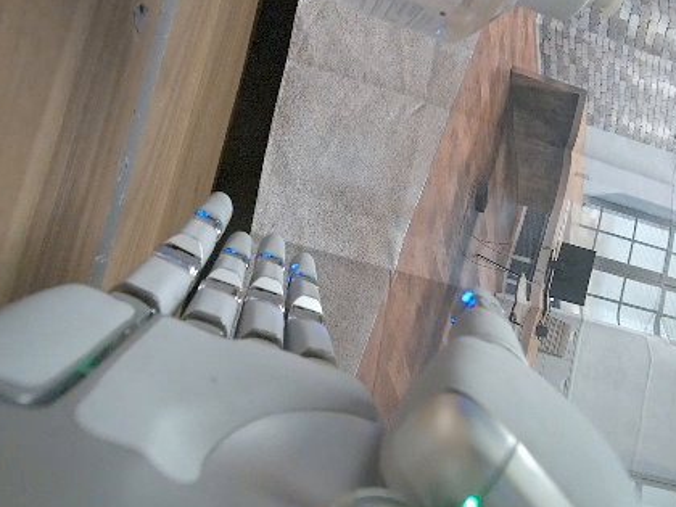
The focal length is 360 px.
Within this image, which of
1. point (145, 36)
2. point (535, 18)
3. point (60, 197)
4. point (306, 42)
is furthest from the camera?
point (535, 18)

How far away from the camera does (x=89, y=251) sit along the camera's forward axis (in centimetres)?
21.8

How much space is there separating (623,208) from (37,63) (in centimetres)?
67.2

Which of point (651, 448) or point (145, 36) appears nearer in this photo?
point (145, 36)

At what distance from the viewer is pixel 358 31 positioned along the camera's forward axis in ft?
1.60

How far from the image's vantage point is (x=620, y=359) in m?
0.53

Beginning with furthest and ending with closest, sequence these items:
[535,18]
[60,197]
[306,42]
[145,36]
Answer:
1. [535,18]
2. [306,42]
3. [145,36]
4. [60,197]

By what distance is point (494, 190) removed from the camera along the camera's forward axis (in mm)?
509

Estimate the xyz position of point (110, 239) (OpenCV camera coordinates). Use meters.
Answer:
(-0.157, -0.009, 0.240)

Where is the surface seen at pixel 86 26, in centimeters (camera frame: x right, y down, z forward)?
(-12.2, -10.2, 16.9)

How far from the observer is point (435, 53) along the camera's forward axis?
1.652 ft

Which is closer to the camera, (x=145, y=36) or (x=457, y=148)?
(x=145, y=36)

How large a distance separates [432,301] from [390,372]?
104 mm

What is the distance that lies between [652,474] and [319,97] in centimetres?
68.4

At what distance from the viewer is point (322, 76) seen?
478 mm

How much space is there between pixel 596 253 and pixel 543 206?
0.10 m

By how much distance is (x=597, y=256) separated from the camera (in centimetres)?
52.9

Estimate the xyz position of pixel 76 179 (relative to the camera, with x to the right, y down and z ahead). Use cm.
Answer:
(-14.3, -3.7, 19.0)

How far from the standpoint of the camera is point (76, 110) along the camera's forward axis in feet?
0.58

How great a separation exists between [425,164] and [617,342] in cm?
36.7

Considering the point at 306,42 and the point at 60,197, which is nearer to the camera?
the point at 60,197

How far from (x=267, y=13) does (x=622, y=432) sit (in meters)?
0.74

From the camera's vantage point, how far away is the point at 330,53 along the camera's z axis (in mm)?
481
